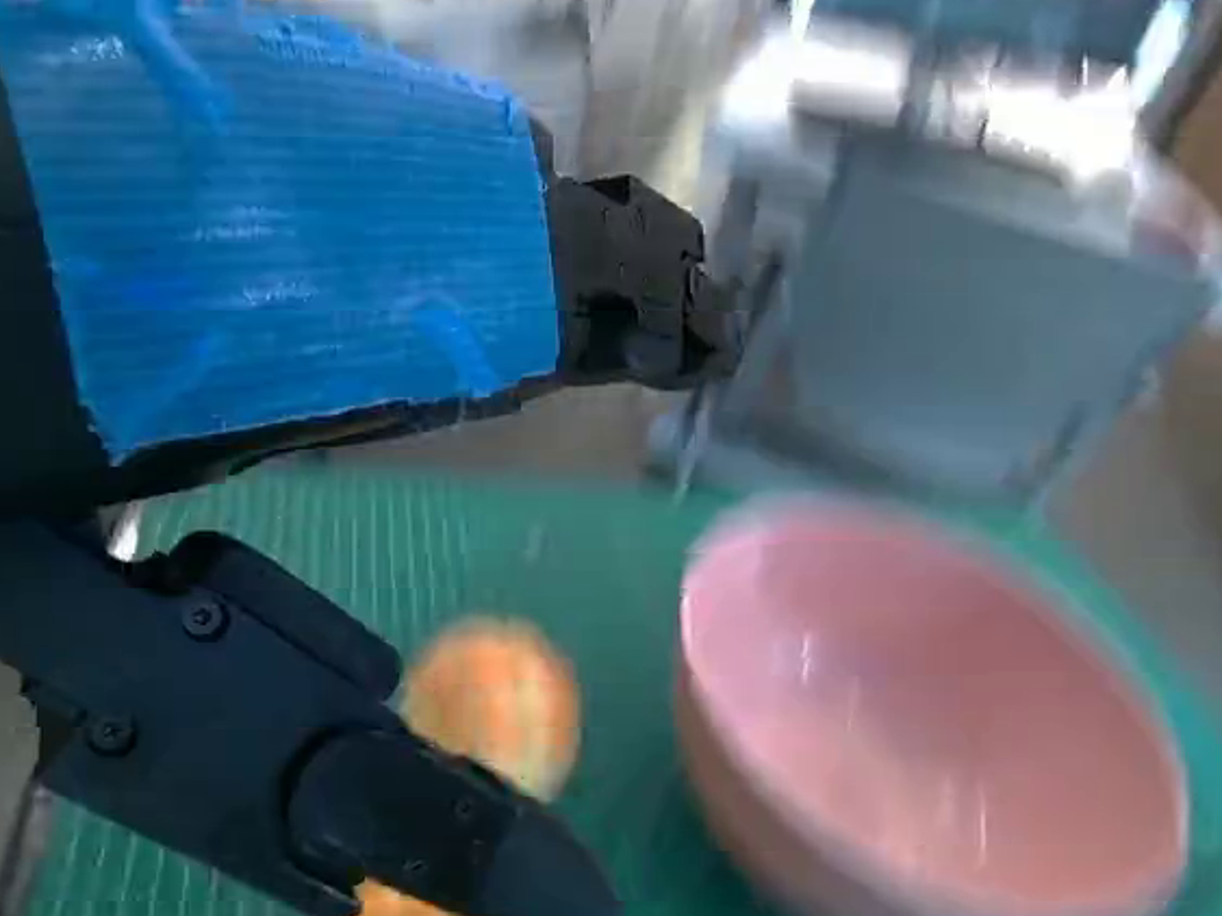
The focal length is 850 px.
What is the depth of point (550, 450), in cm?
149.9
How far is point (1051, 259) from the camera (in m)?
0.863
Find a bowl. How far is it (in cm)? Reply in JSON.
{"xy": [923, 758], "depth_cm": 39.0}
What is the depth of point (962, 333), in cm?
93.8
